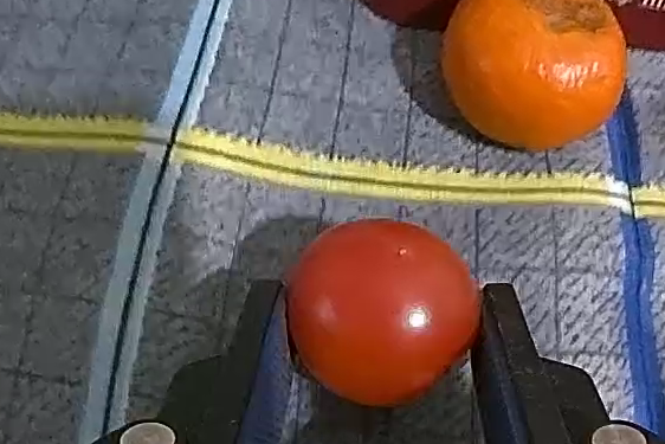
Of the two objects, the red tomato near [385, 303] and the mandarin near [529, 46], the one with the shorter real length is the red tomato.
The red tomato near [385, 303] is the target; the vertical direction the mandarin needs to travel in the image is down.
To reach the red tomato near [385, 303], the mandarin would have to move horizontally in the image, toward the left.
